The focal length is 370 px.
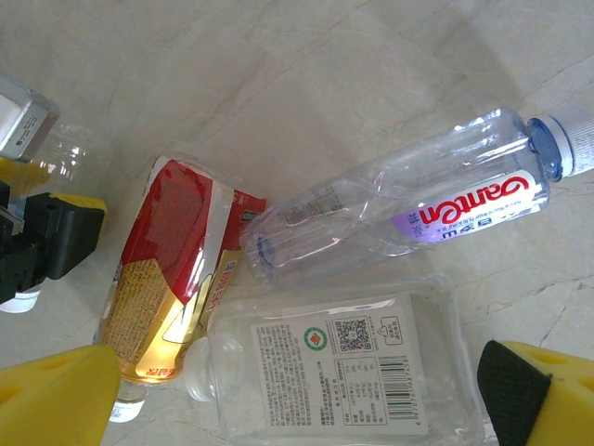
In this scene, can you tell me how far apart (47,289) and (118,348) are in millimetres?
168

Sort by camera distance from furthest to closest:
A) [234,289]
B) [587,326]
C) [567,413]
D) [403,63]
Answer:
[234,289], [403,63], [587,326], [567,413]

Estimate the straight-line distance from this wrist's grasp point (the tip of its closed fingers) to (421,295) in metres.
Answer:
0.101

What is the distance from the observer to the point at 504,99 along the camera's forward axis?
21.0 centimetres

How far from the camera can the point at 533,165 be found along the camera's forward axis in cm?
15.7

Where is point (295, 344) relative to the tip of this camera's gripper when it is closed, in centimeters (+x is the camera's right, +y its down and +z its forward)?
(0.0, 2.9, 10.1)

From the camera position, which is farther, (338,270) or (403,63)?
(403,63)

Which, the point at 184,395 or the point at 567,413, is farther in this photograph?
the point at 184,395

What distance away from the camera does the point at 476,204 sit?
166mm

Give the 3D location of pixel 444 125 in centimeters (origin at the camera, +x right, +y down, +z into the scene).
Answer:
(9.2, -6.0, 22.1)

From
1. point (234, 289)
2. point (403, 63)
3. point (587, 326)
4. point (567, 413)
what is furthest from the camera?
point (234, 289)

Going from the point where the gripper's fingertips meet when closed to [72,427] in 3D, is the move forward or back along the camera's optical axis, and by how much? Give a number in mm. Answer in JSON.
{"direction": "back", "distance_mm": 17}

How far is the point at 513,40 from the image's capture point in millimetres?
210

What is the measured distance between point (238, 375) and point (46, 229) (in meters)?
0.158

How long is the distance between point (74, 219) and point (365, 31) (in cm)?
23.3

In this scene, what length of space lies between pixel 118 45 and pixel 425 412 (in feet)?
1.186

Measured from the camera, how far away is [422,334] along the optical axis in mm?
171

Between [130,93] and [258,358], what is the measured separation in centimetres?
24.9

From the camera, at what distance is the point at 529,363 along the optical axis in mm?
75

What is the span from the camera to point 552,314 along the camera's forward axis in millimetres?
196

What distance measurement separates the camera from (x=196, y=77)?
0.289 m

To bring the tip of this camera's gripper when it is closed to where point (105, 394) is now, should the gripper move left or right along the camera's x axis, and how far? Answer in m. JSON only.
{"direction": "left", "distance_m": 0.047}

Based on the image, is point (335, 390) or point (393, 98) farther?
point (393, 98)

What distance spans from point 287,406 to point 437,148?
154 millimetres

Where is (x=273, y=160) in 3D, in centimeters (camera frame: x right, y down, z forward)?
(-1.4, -4.6, 26.1)

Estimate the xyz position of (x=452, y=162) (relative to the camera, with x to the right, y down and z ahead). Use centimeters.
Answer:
(7.6, -3.0, 17.3)

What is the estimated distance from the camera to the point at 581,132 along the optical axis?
160 millimetres
